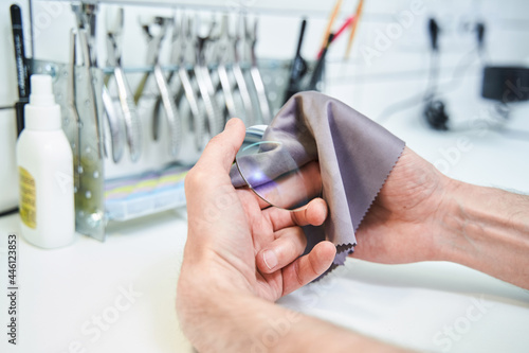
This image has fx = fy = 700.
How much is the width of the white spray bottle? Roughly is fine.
Around 0.04 m across.
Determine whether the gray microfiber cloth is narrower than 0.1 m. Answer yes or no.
no
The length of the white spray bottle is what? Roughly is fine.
Probably 0.15 m.
